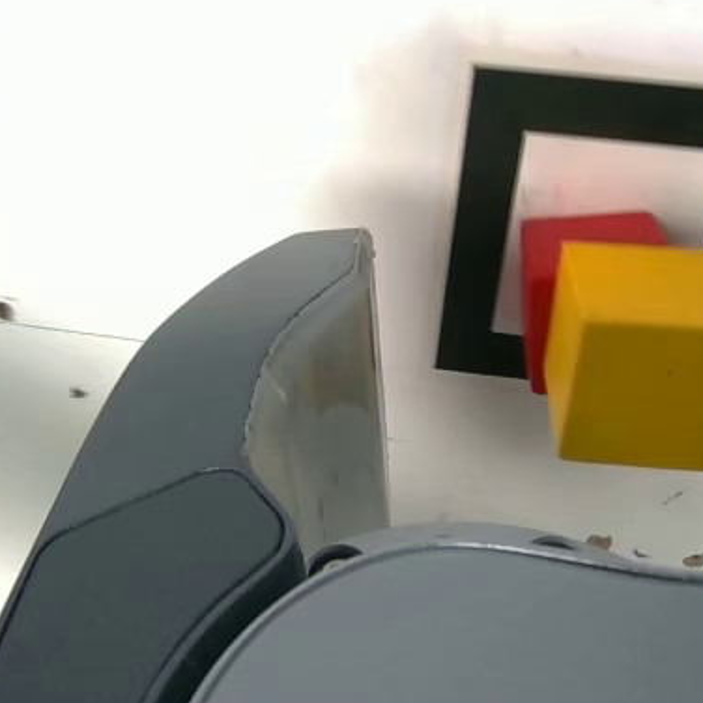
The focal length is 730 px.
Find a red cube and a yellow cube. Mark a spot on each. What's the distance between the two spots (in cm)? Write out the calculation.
Red cube: at (545, 236), depth ≈ 22.0 cm
Yellow cube: at (660, 339), depth ≈ 15.9 cm
Difference in the image plane ≈ 3.0 cm
Depth difference = 22.0 - 15.9 = 6.1 cm
Total distance = √(difference in the image plane² + depth difference²) = √(3.0² + 6.1²) = 6.8 cm
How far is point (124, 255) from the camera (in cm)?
25.6
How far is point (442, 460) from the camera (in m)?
0.284
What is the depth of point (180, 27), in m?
0.215
